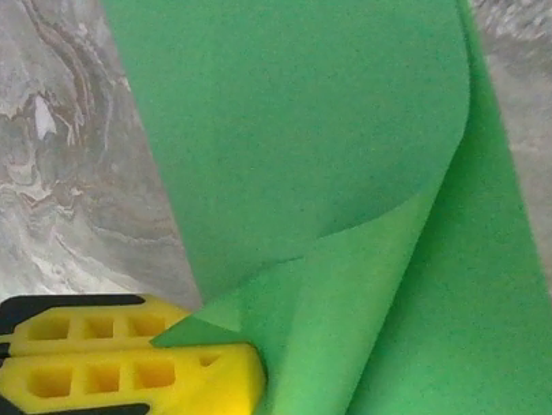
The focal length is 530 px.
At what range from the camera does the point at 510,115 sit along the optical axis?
0.086 meters

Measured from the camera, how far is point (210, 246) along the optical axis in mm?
153

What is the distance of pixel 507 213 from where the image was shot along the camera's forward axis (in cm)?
8.8

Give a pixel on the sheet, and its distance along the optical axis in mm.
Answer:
[303,96], 117 mm

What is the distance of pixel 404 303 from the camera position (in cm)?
10.6

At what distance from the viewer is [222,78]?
13.6 centimetres

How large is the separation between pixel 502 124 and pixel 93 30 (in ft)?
0.468

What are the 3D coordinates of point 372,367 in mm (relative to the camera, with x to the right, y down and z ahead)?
(21, 35, 116)

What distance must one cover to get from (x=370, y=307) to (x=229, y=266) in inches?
2.10

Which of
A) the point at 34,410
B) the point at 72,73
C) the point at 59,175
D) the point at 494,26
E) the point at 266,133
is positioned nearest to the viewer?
the point at 494,26

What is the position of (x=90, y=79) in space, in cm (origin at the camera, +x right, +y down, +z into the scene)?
(-6.5, -4.5, 18.8)

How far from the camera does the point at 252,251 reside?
13.9 cm

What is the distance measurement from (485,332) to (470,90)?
42mm

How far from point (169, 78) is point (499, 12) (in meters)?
0.094

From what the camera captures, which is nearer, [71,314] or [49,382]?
[49,382]

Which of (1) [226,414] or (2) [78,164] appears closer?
(1) [226,414]

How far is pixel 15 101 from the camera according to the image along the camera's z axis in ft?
0.810

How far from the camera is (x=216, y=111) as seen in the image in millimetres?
141
